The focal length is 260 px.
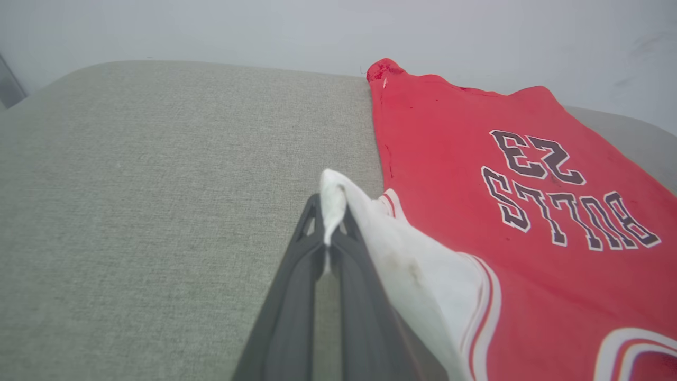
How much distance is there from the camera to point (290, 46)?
1.725 ft

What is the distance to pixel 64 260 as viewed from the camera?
152mm

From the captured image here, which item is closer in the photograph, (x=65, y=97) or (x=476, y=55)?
(x=65, y=97)

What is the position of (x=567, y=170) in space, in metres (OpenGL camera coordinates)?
(0.252, 0.013, -0.276)

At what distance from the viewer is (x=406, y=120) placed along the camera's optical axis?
1.010 feet

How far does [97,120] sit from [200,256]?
20.5 centimetres

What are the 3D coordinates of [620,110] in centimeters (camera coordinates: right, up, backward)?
(76.6, 19.5, -65.9)

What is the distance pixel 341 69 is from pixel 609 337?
561 millimetres

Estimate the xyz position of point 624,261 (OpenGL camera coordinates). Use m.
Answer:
(0.229, -0.064, -0.194)

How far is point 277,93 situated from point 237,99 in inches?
1.95

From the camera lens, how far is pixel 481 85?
603mm

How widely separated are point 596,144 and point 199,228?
47.0cm

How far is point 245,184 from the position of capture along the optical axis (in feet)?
0.68

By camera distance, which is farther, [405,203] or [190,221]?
[405,203]

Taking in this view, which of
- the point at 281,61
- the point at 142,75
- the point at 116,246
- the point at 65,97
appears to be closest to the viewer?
the point at 116,246

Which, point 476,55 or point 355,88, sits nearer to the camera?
point 355,88

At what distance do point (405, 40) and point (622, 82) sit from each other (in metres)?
0.58

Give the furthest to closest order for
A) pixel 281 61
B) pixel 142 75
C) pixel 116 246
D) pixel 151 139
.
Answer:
pixel 281 61 > pixel 142 75 > pixel 151 139 > pixel 116 246

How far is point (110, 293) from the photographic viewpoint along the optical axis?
0.14 m

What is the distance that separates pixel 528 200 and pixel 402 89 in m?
0.21

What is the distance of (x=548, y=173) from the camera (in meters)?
0.27

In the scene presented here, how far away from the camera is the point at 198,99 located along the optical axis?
29.4cm

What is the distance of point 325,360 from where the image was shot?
0.435 ft
